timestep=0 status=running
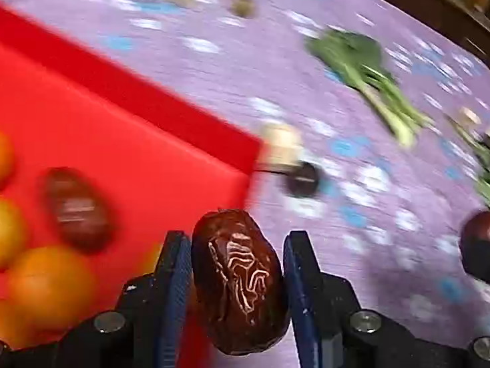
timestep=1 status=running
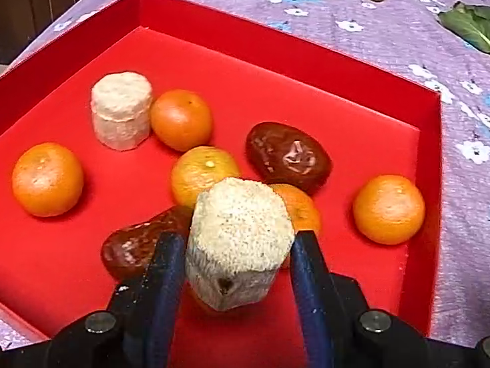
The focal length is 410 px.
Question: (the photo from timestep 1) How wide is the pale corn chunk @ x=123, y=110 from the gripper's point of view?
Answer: 3.0 cm

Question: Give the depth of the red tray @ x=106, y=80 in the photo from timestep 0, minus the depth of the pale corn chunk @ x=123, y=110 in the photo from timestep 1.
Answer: 5.8 cm

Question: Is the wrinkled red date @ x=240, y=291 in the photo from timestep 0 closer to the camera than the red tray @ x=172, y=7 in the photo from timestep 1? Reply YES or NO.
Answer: YES

